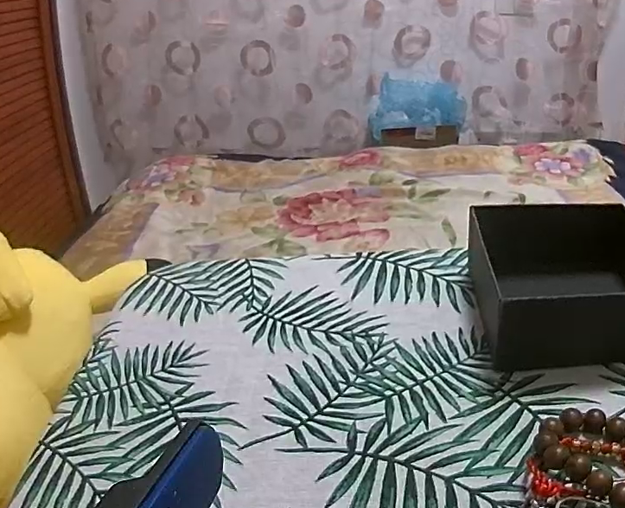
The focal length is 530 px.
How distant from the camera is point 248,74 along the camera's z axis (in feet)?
6.915

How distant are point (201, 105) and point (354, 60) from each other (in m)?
0.663

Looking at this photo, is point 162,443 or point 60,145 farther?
point 60,145

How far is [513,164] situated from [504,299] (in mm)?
1232

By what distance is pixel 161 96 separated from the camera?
2.162m

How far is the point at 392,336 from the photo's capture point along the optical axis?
35.7 centimetres

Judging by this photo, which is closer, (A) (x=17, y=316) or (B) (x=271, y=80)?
(A) (x=17, y=316)

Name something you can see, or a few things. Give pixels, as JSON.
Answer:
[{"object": "brown wooden bead bracelet", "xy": [589, 454]}, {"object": "empty black box", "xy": [577, 294]}]

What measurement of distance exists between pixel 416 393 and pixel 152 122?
2.163m

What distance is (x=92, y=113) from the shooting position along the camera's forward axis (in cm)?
221.2

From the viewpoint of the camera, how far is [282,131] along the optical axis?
7.244ft

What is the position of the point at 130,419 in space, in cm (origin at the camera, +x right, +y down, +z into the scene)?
(-12.1, 10.2, 31.8)

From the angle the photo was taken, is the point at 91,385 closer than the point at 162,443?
No

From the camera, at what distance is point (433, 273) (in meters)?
0.420

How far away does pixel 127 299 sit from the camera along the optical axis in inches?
17.15

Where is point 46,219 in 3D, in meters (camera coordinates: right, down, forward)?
(-0.658, -0.086, 1.185)

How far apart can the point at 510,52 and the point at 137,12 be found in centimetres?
156.4

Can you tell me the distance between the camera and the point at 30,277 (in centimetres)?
64.5
